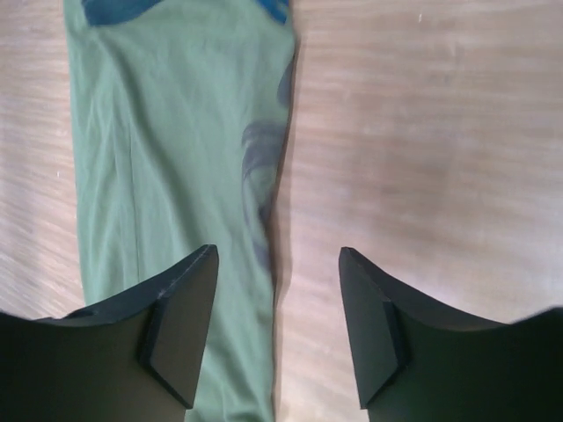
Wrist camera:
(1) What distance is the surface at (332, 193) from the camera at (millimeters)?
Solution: 195 mm
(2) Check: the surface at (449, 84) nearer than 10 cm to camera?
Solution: no
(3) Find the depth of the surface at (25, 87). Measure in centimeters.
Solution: 33.7 cm
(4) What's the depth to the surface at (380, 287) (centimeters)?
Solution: 9.4 cm
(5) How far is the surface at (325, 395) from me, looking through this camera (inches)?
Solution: 8.7 in
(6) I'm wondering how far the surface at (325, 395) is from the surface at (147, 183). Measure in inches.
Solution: 7.8 in
